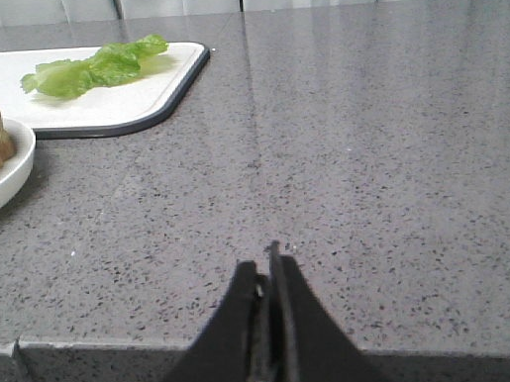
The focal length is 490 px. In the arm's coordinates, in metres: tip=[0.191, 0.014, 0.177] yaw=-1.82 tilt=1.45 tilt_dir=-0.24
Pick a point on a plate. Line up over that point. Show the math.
Plate: pixel (5, 184)
Spot straight below the gripper: below the picture
Gap right in the picture ≈ -0.157 m
Gap up in the picture ≈ 0.160 m
Picture right, in the arm's axes = (cos(yaw), sin(yaw)) = (cos(-1.82), sin(-1.82)) = (-0.247, -0.969)
Picture up, in the arm's axes = (-sin(yaw), cos(yaw)) = (0.969, -0.247)
Move = gap right × picture right + gap up × picture up = -0.157 × (-0.247, -0.969) + 0.160 × (0.969, -0.247) = (0.194, 0.113) m
Goal = tip + move = (0.191, 0.014) + (0.194, 0.113) = (0.385, 0.127) m
Length of the move = √(0.194² + 0.113²) = 0.225 m
Lined up before the move (within 0.02 m)? 0.225 ≥ 0.02, so no
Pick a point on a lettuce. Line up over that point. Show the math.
Lettuce: pixel (117, 63)
Spot straight below the gripper: below the picture
Gap right in the picture ≈ -0.144 m
Gap up in the picture ≈ 0.375 m
Picture right, in the arm's axes = (cos(yaw), sin(yaw)) = (cos(-1.82), sin(-1.82)) = (-0.247, -0.969)
Picture up, in the arm's axes = (-sin(yaw), cos(yaw)) = (0.969, -0.247)
Move = gap right × picture right + gap up × picture up = -0.144 × (-0.247, -0.969) + 0.375 × (0.969, -0.247) = (0.399, 0.047) m
Goal = tip + move = (0.191, 0.014) + (0.399, 0.047) = (0.590, 0.061) m
Length of the move = √(0.399² + 0.047²) = 0.402 m
Lined up before the move (within 0.02 m)? 0.402 ≥ 0.02, so no
